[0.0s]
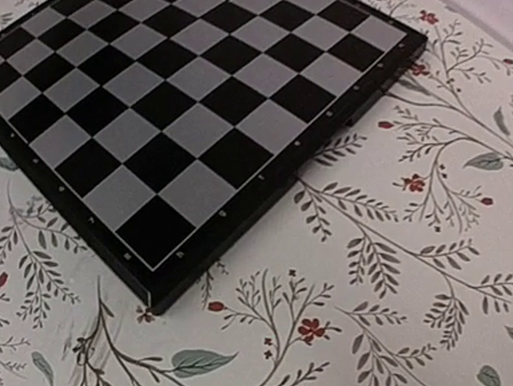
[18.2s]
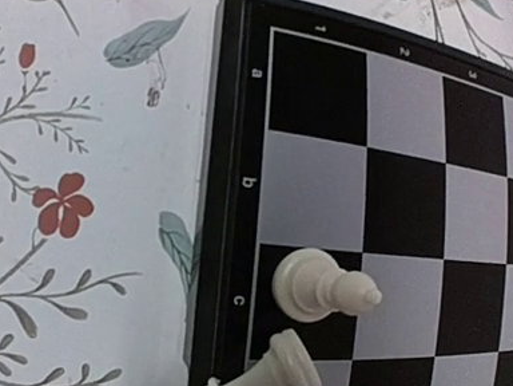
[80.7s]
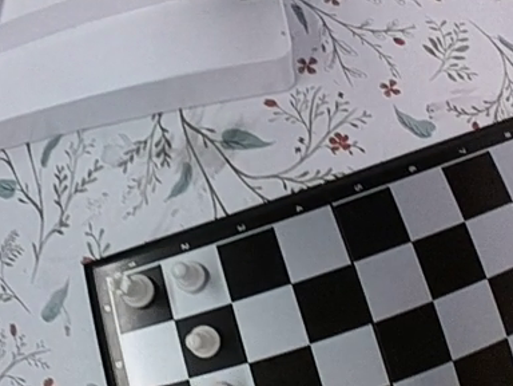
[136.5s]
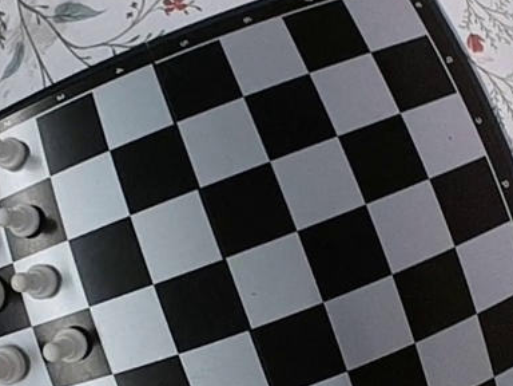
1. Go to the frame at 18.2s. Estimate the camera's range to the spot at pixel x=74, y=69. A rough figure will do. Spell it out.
thirteen centimetres
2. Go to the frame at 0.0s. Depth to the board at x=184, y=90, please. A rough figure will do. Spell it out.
twenty-nine centimetres
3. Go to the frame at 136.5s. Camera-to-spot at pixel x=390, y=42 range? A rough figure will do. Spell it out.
twenty centimetres
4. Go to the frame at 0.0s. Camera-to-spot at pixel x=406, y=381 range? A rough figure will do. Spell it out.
twenty-one centimetres
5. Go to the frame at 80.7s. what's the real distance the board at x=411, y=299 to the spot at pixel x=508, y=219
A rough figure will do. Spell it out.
seven centimetres
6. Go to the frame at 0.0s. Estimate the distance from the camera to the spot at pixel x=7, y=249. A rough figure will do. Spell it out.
twenty-five centimetres
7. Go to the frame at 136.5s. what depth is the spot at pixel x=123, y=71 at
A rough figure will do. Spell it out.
twenty centimetres
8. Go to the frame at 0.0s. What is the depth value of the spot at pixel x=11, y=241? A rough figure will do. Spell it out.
twenty-five centimetres
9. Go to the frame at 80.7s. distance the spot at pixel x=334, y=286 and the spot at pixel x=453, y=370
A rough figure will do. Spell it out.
seven centimetres
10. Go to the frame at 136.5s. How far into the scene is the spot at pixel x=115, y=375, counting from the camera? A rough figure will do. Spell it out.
eighteen centimetres
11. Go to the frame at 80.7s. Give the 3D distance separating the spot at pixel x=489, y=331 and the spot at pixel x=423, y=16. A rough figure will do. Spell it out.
twenty-one centimetres
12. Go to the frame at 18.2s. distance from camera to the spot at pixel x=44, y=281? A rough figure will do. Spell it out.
twelve centimetres
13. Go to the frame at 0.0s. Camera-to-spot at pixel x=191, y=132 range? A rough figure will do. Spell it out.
twenty-seven centimetres
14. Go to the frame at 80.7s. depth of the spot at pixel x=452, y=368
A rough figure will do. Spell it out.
twenty centimetres
